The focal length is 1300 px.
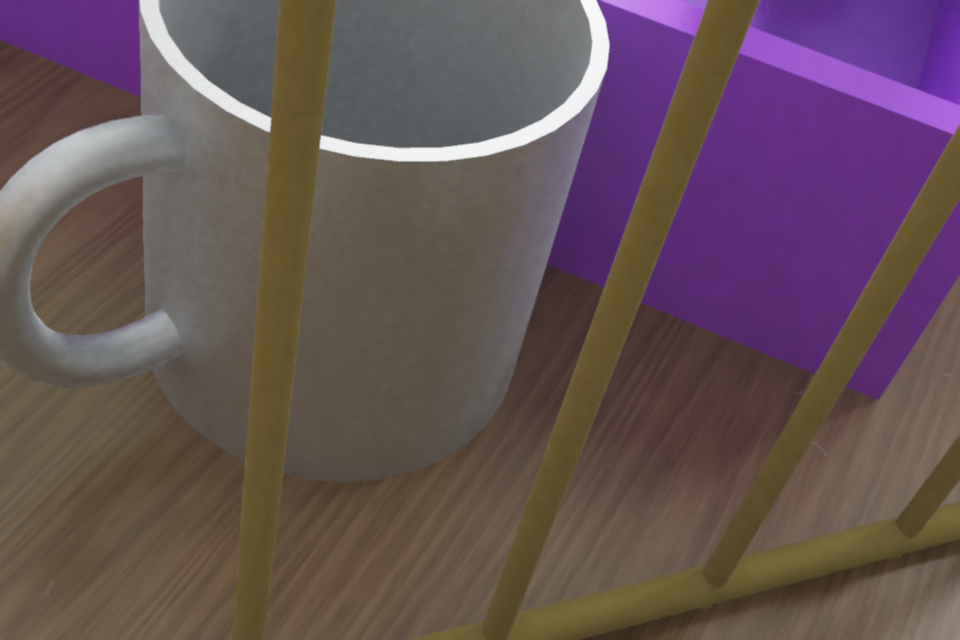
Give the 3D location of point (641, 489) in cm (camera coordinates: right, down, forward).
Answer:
(3.5, 3.6, 27.9)

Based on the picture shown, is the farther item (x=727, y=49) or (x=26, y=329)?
(x=26, y=329)

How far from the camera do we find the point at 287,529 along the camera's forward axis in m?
0.257

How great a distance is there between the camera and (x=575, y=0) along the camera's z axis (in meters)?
0.244

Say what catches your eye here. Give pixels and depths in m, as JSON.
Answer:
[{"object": "mug", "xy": [383, 223], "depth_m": 0.213}]

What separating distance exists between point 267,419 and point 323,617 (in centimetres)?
9.4

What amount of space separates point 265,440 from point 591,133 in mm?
146

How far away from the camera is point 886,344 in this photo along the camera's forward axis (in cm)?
29.8

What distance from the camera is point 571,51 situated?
0.248 m

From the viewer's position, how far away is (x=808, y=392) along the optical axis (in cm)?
21.4

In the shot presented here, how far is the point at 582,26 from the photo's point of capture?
24.2 centimetres

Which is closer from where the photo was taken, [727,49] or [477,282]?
[727,49]

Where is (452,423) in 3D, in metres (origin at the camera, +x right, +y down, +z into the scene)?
(-0.006, 0.021, 0.266)

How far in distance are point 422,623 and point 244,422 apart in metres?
0.053

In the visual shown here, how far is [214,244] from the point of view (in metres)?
0.227

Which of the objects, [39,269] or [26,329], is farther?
[39,269]

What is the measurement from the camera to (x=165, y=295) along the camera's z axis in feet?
0.822

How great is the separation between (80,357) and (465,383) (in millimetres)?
73
